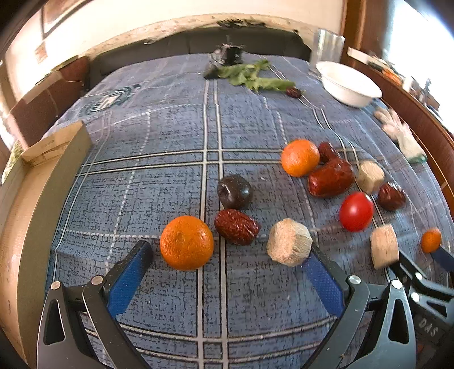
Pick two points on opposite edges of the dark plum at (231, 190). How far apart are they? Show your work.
Physical span: about 2.6 cm
Opposite edges: (217, 189), (253, 194)
Span in the image = sqrt((253 - 217)^2 + (194 - 189)^2) = 36 px
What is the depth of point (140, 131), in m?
0.188
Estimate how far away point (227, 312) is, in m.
0.087
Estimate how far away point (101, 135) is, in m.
0.194
